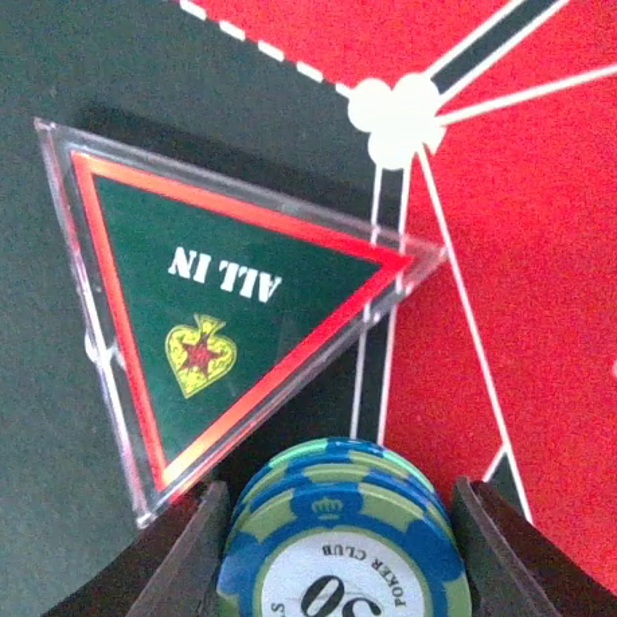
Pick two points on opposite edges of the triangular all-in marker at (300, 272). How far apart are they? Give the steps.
True size ≈ 6.3 cm
Opposite edges: (86, 324), (426, 242)
Size in the image = √((426 − 86)² + (324 − 242)²) = 350 px
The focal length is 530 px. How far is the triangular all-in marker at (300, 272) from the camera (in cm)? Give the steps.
Depth = focal length × true size ÷ size in the image = 530 × 6.3 ÷ 350 = 9.5 cm
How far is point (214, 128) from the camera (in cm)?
9.2
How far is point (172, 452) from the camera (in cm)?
9.5
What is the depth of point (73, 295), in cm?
9.4
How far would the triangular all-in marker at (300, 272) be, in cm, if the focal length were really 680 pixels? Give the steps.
Depth = focal length × true size ÷ size in the image = 680 × 6.3 ÷ 350 = 12.2 cm
